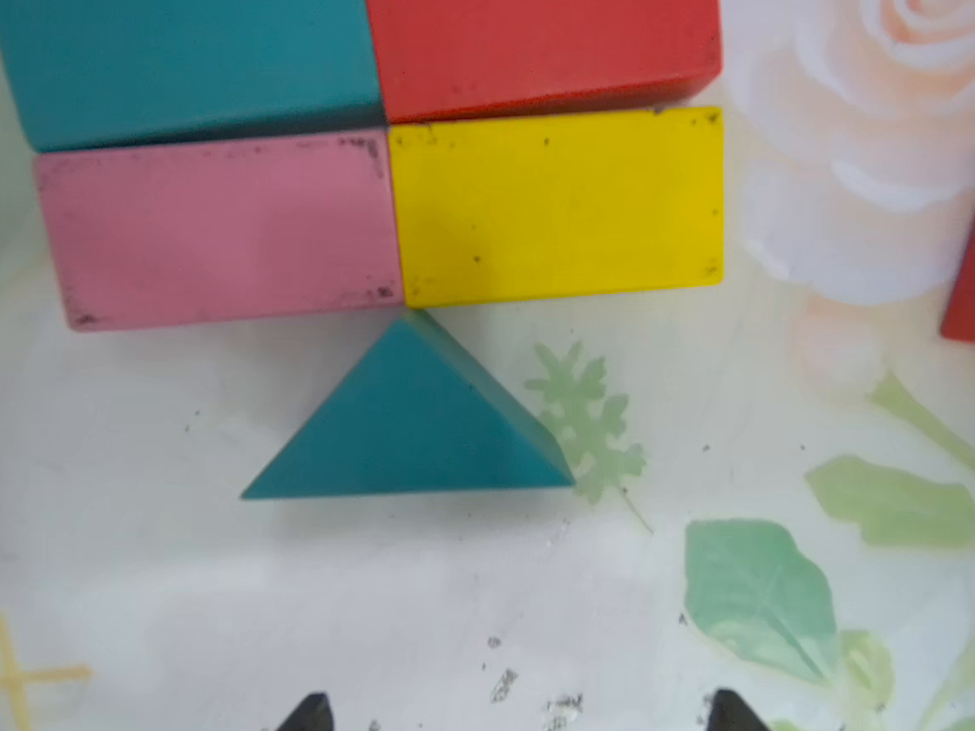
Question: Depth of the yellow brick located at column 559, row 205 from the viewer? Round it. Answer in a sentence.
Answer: Looking through the camera, the yellow brick located at column 559, row 205 is about 10 centimetres away.

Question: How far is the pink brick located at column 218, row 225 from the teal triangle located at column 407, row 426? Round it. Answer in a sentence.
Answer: In the real scene, the pink brick located at column 218, row 225 and the teal triangle located at column 407, row 426 are separated by 5 centimetres, point to point.

